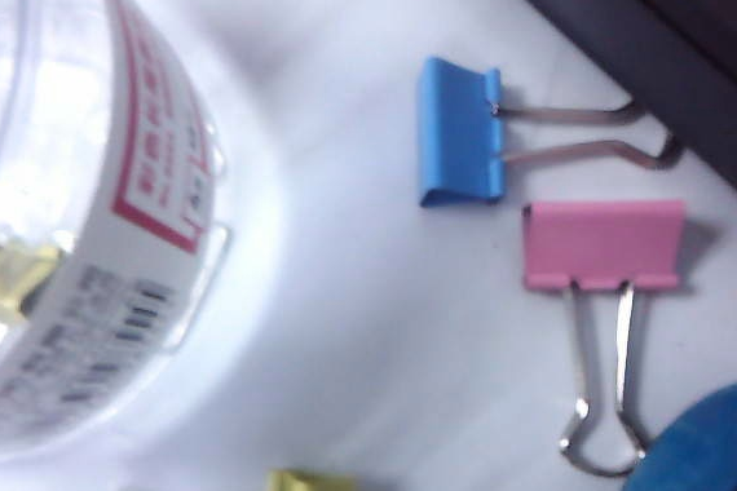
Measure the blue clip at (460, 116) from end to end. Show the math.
Real size ≈ 2.5 cm
Edge pixels: (459, 68), (463, 201)
Size in pixels = √((463 − 459)² + (201 − 68)²) = 133 px
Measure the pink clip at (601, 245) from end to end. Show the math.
Real size ≈ 2.6 cm
Edge pixels: (525, 246), (678, 244)
Size in pixels = √((678 − 525)² + (246 − 244)²) = 153 px
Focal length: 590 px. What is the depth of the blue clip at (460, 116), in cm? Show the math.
Depth = focal length × real size ÷ size in pixels = 590 × 2.5 ÷ 133 = 11.1 cm
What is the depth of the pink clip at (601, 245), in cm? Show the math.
Depth = focal length × real size ÷ size in pixels = 590 × 2.6 ÷ 153 = 10.0 cm
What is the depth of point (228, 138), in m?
0.12
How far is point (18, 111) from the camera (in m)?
0.06
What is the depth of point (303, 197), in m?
0.12
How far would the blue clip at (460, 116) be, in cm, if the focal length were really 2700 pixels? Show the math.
Depth = focal length × real size ÷ size in pixels = 2700 × 2.5 ÷ 133 = 50.8 cm
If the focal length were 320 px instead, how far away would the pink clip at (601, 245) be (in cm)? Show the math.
Depth = focal length × real size ÷ size in pixels = 320 × 2.6 ÷ 153 = 5.4 cm
